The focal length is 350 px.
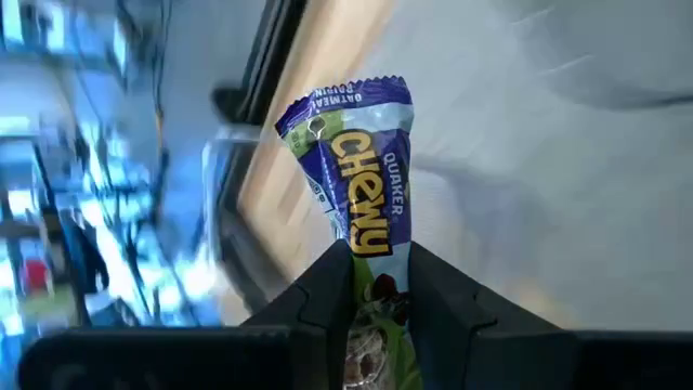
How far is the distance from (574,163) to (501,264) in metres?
0.08

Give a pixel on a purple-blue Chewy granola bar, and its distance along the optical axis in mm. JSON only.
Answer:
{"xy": [357, 185], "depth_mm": 92}

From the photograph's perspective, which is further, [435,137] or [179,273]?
[179,273]

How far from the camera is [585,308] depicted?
0.678 feet

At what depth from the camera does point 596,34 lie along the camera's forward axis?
7.45 inches

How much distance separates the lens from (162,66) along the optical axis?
2.63 meters

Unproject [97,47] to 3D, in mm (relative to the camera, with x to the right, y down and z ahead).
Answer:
(-2038, -1222, 2813)

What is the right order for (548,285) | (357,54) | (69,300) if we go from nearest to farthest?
(548,285), (357,54), (69,300)

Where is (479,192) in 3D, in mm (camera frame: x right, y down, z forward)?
(90, -4, 243)

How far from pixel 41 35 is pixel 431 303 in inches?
144.38

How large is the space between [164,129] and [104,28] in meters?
0.95

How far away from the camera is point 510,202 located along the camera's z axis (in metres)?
0.23

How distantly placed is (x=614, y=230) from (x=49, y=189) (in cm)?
349.5

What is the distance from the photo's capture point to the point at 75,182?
2.93 metres

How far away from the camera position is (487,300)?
2.70 inches

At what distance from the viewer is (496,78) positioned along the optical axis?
227mm

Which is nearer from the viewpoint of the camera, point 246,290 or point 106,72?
point 246,290

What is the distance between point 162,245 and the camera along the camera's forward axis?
10.076 ft
